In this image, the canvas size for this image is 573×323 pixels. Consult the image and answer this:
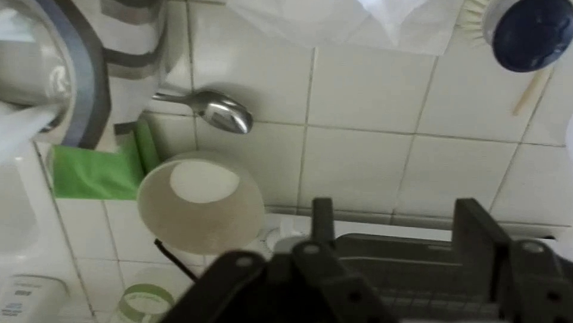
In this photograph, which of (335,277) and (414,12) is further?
(414,12)

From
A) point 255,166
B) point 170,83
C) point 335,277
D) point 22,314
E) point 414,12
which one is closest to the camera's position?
point 335,277

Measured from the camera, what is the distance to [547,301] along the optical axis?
0.090m

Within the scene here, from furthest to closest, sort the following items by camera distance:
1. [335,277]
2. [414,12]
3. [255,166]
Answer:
1. [255,166]
2. [414,12]
3. [335,277]

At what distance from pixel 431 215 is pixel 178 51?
1.064 ft

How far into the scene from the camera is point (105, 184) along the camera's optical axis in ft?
1.586

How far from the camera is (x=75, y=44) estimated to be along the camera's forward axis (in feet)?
0.871

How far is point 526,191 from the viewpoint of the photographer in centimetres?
47.0

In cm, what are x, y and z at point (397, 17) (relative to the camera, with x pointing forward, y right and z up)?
(37.0, 9.4, 12.2)

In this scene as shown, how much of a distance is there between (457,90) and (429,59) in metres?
0.044

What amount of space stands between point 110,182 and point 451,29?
37.2 cm

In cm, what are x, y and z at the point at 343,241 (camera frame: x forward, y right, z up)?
(45.7, 6.0, -8.5)

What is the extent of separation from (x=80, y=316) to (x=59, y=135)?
1.481ft

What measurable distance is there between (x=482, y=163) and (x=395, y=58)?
0.517ft

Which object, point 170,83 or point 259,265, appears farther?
point 170,83

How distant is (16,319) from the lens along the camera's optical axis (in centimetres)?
54.8

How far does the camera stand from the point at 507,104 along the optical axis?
411 mm

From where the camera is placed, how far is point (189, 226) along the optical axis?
1.574ft

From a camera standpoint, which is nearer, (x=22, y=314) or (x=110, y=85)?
(x=110, y=85)

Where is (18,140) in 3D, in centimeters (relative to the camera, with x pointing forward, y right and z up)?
(27.2, -15.8, 1.2)

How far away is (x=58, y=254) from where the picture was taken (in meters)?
0.579

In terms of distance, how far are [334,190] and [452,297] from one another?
173mm

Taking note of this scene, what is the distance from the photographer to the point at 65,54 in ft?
0.885
